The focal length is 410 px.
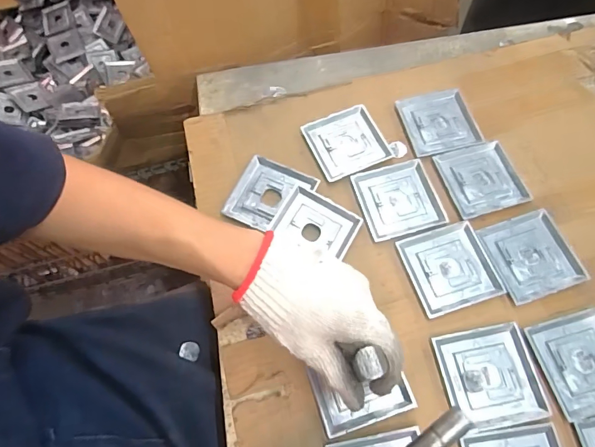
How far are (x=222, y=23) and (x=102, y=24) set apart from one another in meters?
0.774

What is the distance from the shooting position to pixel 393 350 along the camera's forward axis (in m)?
0.322

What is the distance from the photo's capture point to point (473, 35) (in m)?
0.600

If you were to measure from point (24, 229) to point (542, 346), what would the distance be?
49.1cm

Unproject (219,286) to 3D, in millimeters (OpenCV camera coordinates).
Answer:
(-87, 69, 455)

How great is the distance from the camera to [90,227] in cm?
33.6

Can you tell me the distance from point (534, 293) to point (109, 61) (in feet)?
3.884

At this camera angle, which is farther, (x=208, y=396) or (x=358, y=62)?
(x=358, y=62)

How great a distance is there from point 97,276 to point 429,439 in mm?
973

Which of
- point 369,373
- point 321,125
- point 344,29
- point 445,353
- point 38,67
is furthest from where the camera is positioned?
point 38,67

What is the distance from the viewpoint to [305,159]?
20.77 inches

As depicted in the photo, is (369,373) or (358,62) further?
(358,62)

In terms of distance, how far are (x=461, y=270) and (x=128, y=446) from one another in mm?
385

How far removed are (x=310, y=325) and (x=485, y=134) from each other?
0.366 metres

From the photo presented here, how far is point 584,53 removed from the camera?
1.885ft

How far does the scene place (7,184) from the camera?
0.991 feet

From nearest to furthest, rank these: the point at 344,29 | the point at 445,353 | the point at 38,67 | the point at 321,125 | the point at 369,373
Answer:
1. the point at 369,373
2. the point at 445,353
3. the point at 321,125
4. the point at 344,29
5. the point at 38,67

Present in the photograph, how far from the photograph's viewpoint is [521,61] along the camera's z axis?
0.579 m

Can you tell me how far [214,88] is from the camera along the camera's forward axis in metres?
0.580

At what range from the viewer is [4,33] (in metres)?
1.225

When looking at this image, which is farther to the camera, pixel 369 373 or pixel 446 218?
pixel 446 218

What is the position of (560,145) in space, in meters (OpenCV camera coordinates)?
(0.333, -0.098, 0.522)

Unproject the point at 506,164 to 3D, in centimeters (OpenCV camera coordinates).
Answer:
(25.9, -7.3, 51.2)
